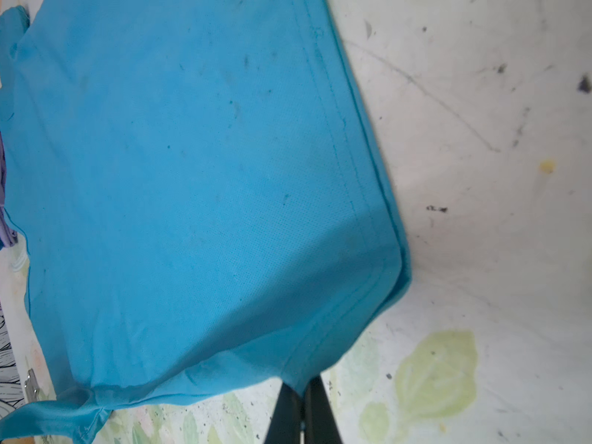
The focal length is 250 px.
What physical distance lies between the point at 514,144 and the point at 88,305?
41.4 cm

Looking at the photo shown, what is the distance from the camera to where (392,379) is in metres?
0.126

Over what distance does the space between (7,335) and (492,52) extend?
37.15 inches

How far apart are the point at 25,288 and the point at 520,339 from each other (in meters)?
0.690

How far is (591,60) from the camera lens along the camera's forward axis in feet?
0.278

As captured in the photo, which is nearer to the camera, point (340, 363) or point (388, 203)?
point (388, 203)

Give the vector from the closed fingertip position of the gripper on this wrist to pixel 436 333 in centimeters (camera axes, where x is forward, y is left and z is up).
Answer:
(2.3, -6.6, 0.5)

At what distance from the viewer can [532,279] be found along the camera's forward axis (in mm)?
95

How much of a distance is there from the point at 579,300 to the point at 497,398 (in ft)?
0.166

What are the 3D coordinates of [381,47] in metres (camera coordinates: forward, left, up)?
(0.120, -0.040, 0.076)

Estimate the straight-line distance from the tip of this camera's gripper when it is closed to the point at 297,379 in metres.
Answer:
0.016

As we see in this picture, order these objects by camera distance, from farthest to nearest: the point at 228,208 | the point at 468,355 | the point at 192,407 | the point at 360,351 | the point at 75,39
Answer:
the point at 75,39 → the point at 192,407 → the point at 228,208 → the point at 360,351 → the point at 468,355

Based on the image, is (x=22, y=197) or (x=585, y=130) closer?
(x=585, y=130)

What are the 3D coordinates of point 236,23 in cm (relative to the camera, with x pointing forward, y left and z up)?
(16.0, 3.6, 11.4)

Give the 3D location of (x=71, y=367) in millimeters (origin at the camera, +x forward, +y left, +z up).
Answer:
(340, 306, -187)

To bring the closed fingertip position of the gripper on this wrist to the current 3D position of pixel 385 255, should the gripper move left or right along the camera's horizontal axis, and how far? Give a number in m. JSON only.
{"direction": "right", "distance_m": 0.043}

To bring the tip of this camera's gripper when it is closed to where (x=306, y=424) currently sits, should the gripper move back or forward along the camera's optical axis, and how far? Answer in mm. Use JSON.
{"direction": "back", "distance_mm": 29}

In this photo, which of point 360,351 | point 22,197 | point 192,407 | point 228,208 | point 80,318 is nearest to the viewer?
point 360,351

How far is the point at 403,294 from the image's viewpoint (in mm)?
120

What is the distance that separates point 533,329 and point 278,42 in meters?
0.179

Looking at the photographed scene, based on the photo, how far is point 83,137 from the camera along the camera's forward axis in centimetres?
27.4

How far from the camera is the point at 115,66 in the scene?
23.1cm

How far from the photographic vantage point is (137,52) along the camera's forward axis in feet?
0.696

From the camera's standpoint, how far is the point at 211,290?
7.41 inches

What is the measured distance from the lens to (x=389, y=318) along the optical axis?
12.5 cm

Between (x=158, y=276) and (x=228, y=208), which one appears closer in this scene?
(x=228, y=208)

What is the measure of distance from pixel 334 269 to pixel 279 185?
0.186 ft
